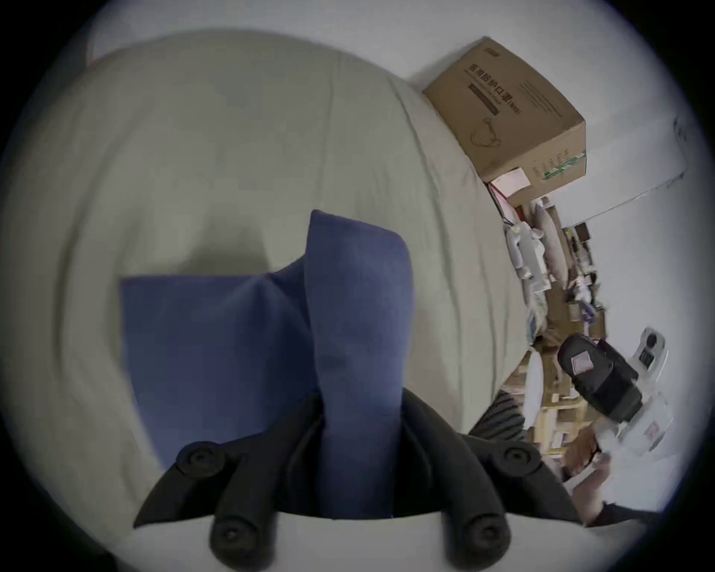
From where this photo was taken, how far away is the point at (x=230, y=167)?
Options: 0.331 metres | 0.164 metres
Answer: 0.164 metres
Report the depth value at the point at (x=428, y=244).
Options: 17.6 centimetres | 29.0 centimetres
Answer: 29.0 centimetres
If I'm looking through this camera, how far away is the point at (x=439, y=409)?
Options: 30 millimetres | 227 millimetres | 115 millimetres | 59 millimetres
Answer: 227 millimetres
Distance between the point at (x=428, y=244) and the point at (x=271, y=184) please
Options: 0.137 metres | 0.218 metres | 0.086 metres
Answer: 0.218 metres
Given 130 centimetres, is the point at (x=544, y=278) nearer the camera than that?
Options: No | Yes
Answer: Yes
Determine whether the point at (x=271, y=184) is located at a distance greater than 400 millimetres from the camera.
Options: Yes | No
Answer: No
